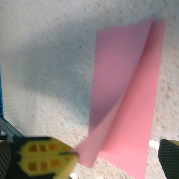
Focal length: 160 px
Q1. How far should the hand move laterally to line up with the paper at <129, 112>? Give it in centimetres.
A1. 5.8 cm right

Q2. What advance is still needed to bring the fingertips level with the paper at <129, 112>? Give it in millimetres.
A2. 97 mm

